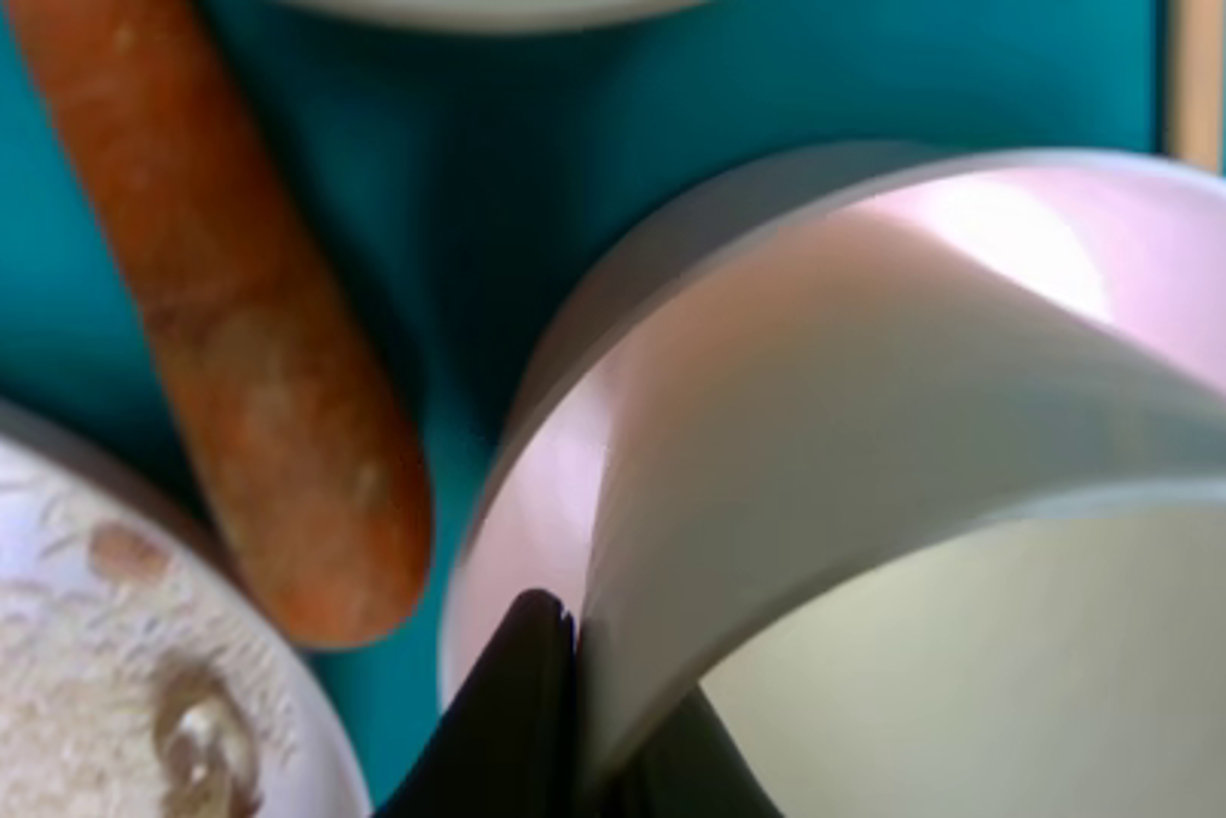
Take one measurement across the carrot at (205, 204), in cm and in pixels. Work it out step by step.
Actual size ≈ 2.1 cm
Edges: (111, 244), (277, 175)
Size in the image = √((277 - 111)² + (244 - 175)²) = 180 px
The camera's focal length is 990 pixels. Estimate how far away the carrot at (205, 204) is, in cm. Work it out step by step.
Distance = focal length × actual size / size in the image = 990 × 2.1 / 180 = 11.6 cm
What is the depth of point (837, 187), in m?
0.129
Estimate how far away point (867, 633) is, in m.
0.129
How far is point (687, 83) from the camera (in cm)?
13.7
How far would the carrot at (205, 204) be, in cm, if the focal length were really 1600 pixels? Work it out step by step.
Distance = focal length × actual size / size in the image = 1600 × 2.1 / 180 = 18.7 cm
